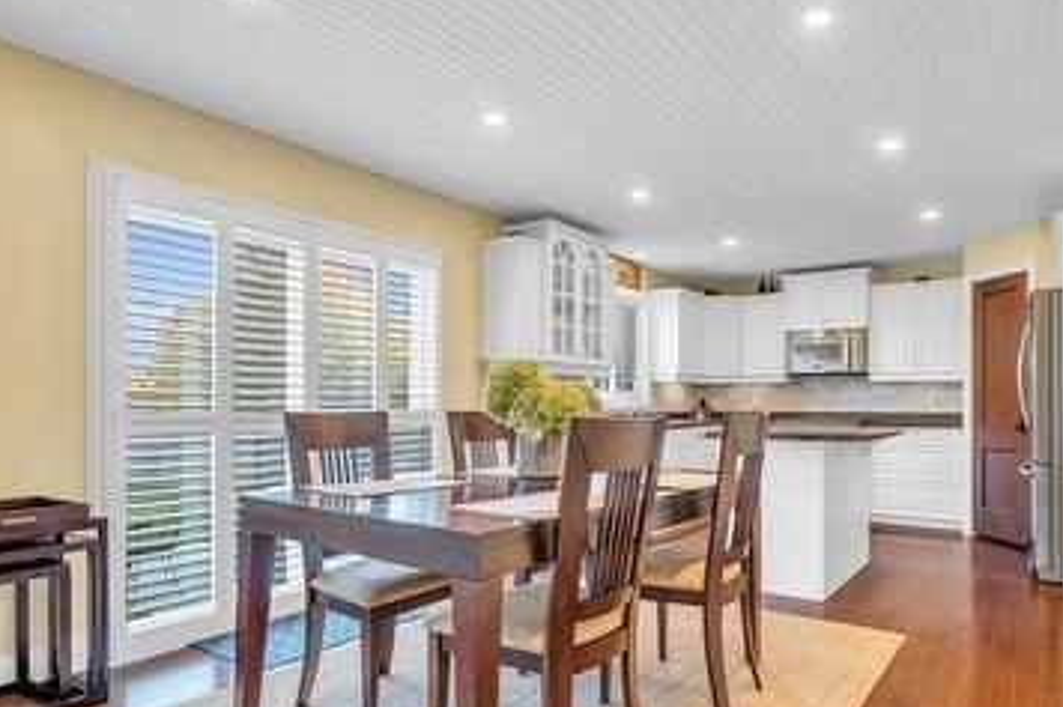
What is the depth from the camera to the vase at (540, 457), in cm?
252.7
